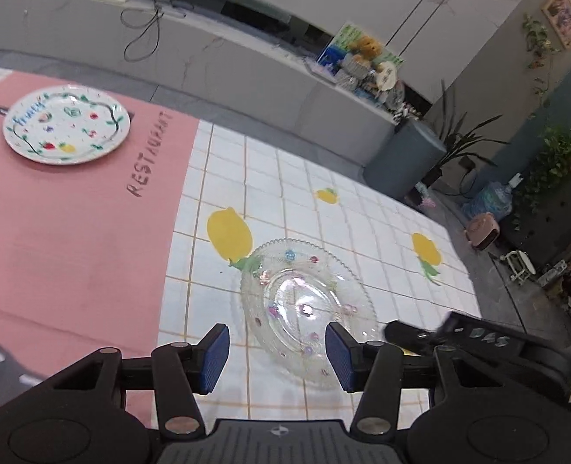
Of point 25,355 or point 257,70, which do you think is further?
point 257,70

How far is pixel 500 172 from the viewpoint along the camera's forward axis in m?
1.951

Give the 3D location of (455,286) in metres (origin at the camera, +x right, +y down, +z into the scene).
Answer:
(0.275, 0.085, 0.473)

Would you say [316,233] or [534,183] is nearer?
[316,233]

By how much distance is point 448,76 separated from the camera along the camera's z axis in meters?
1.473

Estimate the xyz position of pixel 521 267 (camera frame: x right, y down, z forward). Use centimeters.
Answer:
(179.3, 23.6, 198.6)

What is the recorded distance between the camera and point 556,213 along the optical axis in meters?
1.980

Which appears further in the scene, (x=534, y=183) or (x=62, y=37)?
(x=534, y=183)

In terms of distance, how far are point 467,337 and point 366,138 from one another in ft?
4.763

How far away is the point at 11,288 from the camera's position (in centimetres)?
15.5

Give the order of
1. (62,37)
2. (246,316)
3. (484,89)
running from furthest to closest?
(484,89)
(62,37)
(246,316)

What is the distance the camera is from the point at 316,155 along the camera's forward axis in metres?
1.434

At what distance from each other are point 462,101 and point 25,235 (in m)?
1.961

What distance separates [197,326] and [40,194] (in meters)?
0.170

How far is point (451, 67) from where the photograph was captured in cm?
143.1

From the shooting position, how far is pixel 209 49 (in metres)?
1.100

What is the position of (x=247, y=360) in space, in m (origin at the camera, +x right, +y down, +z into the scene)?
(-0.027, 0.092, 0.221)

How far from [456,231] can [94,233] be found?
200.6cm

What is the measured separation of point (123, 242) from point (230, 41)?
1.139m

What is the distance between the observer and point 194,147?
1.158 feet

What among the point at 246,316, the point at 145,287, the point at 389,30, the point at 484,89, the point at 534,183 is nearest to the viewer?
the point at 145,287

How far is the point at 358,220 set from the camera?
0.433 m

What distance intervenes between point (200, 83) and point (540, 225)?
2.622 metres
